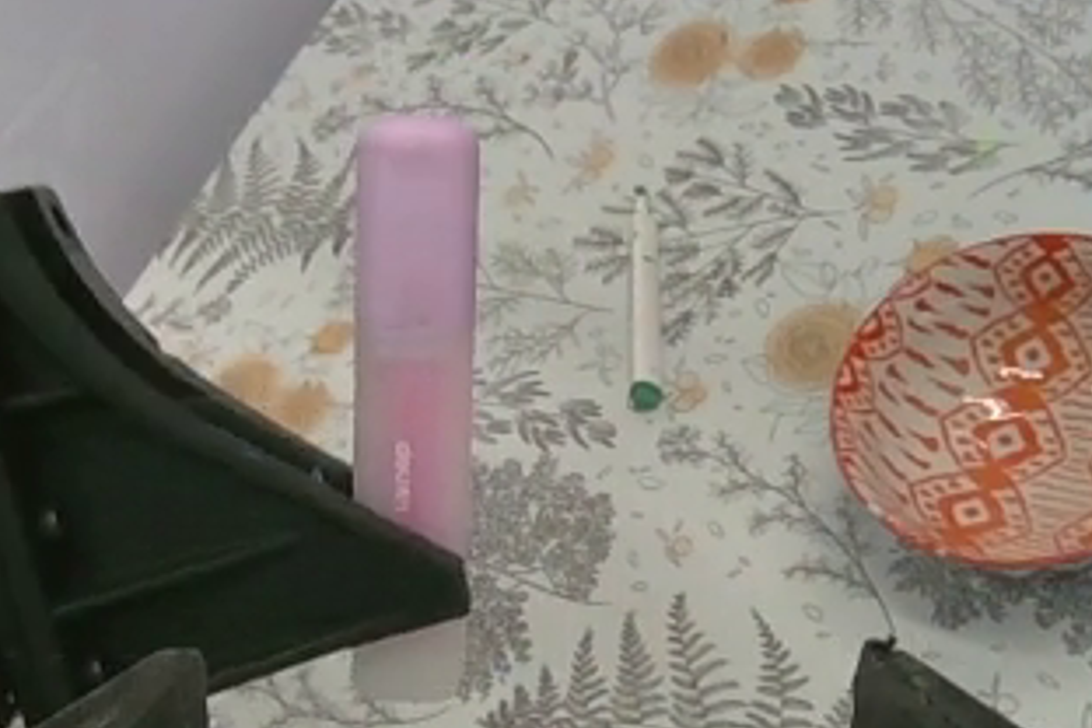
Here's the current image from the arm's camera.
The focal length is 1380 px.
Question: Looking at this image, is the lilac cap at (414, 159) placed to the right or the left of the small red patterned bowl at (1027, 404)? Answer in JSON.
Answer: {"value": "left"}

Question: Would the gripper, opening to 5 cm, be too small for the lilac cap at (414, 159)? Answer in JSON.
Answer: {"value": false}

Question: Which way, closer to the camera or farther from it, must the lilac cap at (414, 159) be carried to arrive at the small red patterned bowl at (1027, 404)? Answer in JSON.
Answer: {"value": "farther"}

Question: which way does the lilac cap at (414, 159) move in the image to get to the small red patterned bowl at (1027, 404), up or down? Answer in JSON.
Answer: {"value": "down"}

